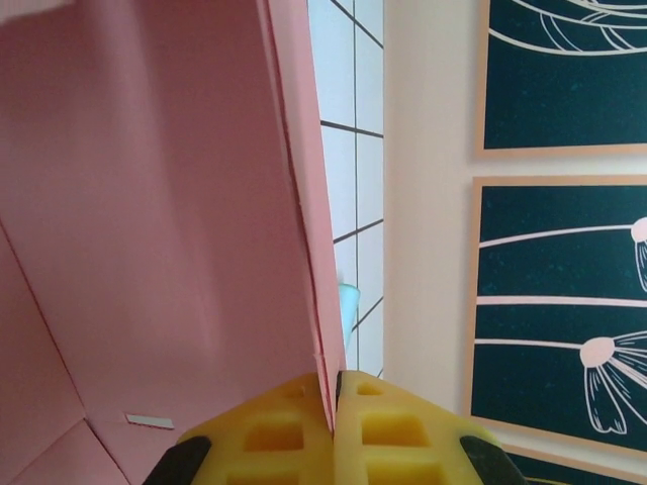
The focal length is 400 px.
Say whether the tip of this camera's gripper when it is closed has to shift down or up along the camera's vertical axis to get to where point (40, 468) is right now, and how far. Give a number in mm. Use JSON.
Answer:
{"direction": "down", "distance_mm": 40}

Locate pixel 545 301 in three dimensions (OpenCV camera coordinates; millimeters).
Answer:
(266, 66, 475)

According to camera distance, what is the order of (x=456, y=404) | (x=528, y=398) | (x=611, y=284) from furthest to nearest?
(x=456, y=404) > (x=528, y=398) > (x=611, y=284)

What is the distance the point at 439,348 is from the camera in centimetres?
53.6

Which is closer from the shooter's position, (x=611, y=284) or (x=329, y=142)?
(x=329, y=142)

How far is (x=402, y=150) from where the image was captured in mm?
505

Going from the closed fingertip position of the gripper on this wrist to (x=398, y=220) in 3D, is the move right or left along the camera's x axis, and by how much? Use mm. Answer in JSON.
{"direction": "right", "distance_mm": 96}

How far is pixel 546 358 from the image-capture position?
1.596ft

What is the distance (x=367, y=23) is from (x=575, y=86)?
9.20 inches

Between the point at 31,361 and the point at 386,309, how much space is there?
1.448ft

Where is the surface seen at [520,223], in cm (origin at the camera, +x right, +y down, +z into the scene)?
(23.3, -2.7, 47.0)

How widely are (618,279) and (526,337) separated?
4.73 inches

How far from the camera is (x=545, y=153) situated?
447mm

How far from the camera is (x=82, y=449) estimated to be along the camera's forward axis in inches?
5.68

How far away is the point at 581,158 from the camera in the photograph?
0.434m

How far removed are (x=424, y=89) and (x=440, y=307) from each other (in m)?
0.276

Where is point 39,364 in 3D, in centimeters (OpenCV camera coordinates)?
(-9.6, 4.0, 13.4)

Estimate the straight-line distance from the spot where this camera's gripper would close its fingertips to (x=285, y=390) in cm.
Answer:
1.8

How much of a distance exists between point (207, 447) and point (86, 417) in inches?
4.59

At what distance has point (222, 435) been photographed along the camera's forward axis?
6.3 cm

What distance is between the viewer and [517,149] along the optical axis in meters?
0.457

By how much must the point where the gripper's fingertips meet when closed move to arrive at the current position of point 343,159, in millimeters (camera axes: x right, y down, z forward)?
(16, -114, 271)

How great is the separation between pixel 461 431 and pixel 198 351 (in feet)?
0.269

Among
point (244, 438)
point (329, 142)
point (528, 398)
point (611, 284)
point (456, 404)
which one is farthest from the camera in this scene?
point (456, 404)

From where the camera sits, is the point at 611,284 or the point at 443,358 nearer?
the point at 611,284

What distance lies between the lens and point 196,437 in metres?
0.063

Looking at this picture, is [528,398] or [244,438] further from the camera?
[528,398]
